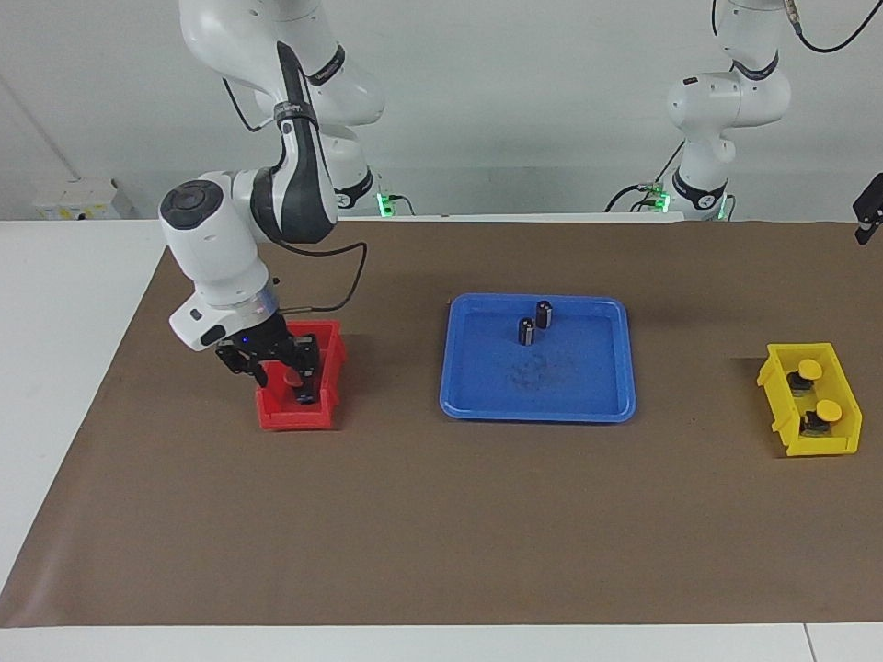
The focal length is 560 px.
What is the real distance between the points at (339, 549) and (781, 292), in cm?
93.7
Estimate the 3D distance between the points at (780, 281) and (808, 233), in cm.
17.4
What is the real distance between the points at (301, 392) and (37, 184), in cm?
161.9
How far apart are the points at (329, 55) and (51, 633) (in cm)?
98.9
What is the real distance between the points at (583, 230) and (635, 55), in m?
0.69
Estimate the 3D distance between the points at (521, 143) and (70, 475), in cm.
144.4
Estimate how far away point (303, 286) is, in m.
1.13
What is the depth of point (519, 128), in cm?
177.4
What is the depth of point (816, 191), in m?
2.04
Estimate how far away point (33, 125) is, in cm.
168.0
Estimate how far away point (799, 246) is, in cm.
121.1
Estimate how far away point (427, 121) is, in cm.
174.8
